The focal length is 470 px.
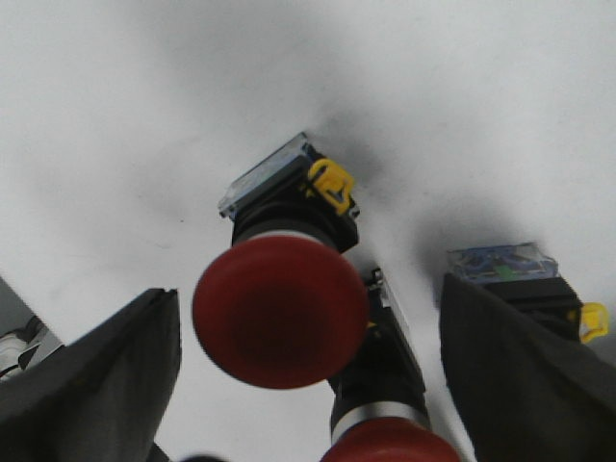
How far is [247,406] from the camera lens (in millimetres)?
213

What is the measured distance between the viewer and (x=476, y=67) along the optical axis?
0.153 m

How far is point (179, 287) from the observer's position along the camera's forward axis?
0.187 m

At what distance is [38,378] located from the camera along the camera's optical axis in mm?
71

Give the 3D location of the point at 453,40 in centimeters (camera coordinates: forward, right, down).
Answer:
(15.0, 4.6, -5.3)

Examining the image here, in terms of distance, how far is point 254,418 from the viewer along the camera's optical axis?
0.709 feet

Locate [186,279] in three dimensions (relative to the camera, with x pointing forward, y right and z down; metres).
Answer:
(0.185, -0.048, 0.027)

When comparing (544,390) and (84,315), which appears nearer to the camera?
(544,390)

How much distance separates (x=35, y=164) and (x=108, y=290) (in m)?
0.055

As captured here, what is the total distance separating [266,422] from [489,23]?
18.6 cm

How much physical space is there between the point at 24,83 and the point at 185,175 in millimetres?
58

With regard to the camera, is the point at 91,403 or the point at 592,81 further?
the point at 592,81

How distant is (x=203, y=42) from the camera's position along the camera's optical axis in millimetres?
149

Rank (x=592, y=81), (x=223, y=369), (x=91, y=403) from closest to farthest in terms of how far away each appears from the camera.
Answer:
1. (x=91, y=403)
2. (x=223, y=369)
3. (x=592, y=81)

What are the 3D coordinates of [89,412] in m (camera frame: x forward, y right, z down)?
(0.073, -0.034, 0.031)

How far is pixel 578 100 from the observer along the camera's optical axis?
0.158 metres

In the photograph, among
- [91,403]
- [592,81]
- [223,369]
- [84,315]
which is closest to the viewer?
[91,403]

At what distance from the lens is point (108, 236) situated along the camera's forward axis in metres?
0.178

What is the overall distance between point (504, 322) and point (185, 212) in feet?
0.389

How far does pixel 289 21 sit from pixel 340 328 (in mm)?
96

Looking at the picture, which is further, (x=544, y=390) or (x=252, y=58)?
(x=252, y=58)

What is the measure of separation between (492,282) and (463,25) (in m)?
0.084

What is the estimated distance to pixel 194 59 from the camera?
0.497 feet
